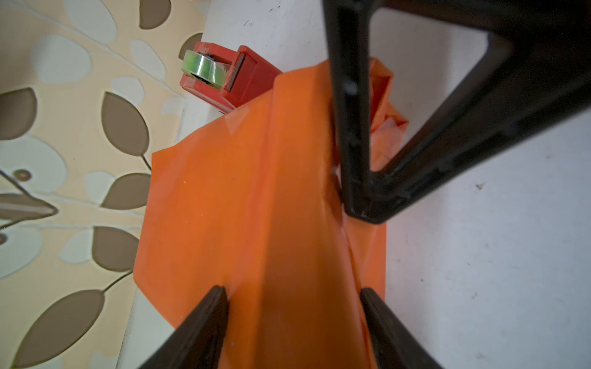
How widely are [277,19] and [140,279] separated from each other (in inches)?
13.07

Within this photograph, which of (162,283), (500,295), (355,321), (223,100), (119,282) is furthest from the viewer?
(119,282)

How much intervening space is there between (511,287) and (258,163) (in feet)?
0.429

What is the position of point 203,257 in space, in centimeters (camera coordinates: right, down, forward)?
(-5.5, 4.1, 12.5)

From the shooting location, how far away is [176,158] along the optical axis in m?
0.190

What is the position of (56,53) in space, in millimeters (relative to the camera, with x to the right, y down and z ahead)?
(-392, -203, 337)

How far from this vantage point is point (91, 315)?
36.1 cm

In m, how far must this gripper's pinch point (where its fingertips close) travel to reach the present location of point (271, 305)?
0.019

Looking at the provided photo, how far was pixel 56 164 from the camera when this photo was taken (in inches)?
13.16

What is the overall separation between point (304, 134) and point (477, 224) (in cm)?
10.0

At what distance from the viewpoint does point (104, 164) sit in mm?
379

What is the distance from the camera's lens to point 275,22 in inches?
11.23

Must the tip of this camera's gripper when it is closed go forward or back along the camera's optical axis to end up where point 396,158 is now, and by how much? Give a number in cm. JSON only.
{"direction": "back", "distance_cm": 2.2}

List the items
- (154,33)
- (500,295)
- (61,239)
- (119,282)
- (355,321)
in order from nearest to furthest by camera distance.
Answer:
(355,321) → (500,295) → (61,239) → (119,282) → (154,33)

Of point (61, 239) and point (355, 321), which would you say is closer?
point (355, 321)

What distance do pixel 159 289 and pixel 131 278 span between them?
34.4 centimetres

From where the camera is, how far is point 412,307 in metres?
0.115

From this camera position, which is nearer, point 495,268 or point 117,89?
point 495,268

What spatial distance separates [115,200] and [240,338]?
446 mm

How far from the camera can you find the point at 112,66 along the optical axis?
0.390m

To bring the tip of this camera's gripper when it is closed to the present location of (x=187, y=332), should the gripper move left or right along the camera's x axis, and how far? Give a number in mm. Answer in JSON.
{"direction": "left", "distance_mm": 35}

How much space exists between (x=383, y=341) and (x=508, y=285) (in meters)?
0.072

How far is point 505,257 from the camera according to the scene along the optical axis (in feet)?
0.317

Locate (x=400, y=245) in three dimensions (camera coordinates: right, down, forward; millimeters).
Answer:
(65, 35, 126)

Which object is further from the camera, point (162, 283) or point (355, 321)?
point (162, 283)

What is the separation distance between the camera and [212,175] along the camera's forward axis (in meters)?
0.139

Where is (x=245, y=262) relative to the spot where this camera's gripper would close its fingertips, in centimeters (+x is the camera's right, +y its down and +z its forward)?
(-2.1, -1.8, -0.2)
